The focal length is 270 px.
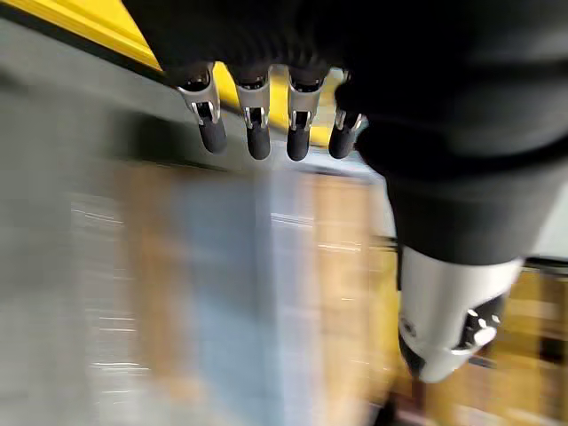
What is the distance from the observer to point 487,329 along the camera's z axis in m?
0.150

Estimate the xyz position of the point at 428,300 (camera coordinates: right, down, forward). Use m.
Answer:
(0.075, 0.044, 0.147)

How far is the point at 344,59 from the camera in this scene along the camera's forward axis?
70mm

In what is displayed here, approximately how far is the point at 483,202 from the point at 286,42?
6.6 centimetres

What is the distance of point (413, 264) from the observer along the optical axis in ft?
0.446

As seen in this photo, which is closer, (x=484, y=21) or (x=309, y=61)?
(x=484, y=21)

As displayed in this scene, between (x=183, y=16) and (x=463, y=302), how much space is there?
6.30 inches

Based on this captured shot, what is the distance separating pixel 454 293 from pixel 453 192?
87 mm

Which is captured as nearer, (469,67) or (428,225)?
(469,67)

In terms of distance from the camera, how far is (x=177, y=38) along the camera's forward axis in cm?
7.3

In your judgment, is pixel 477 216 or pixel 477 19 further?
pixel 477 216

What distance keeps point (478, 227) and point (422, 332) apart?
0.114 metres

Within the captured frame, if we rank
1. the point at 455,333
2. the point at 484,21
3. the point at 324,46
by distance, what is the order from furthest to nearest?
the point at 455,333 → the point at 324,46 → the point at 484,21

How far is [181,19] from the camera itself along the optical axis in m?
0.066

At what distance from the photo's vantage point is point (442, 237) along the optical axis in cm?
10.7

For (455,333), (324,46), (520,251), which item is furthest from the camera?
(455,333)

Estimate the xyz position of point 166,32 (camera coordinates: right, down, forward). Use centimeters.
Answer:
(-3.3, -4.9, 7.1)

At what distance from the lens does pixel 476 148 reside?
0.192 feet

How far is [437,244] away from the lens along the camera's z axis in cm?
11.3

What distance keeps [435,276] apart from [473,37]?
109 millimetres

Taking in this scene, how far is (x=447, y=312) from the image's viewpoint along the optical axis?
0.146 m

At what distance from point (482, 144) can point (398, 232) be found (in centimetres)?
7.2

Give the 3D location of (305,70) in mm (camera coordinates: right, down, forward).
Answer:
(5, -48, 87)
